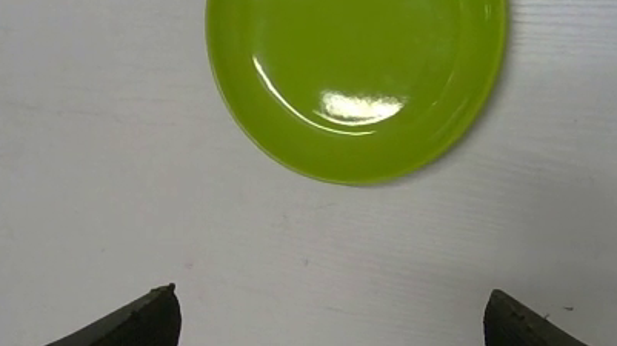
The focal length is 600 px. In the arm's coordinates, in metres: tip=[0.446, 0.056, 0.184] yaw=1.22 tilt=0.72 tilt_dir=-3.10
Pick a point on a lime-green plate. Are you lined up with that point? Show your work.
Lime-green plate: at (357, 11)
Spot straight below the gripper: (451, 196)
Error right in the image ≈ -0.049 m
Error up in the image ≈ 0.090 m
Image right, in the arm's axes = (cos(yaw), sin(yaw)) = (cos(1.22), sin(1.22)) = (0.344, 0.939)
Image up, in the arm's axes = (-sin(yaw), cos(yaw)) = (-0.939, 0.344)
Move = error right · image right + error up · image up = -0.049 · (0.344, 0.939) + 0.090 · (-0.939, 0.344) = (-0.101, -0.015) m
Target = tip + move = (0.446, 0.056) + (-0.101, -0.015) = (0.345, 0.041) m
Length of the move = √((-0.101)² + (-0.015)²) = 0.102 m
Lined up (within 0.02 m)? 0.102 ≥ 0.02, so no
